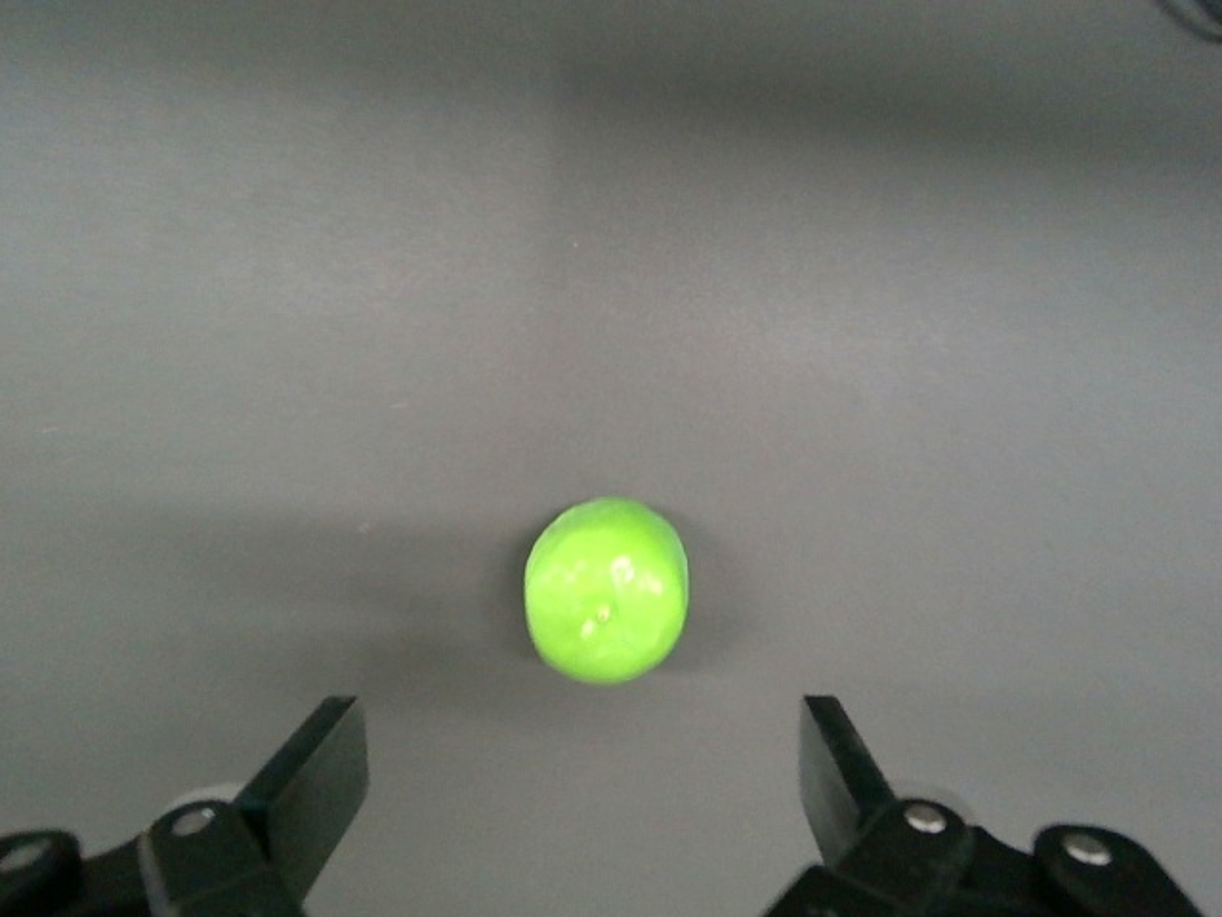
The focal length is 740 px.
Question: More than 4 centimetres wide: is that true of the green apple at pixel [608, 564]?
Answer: yes

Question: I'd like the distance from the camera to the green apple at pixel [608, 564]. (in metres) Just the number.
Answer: 0.300

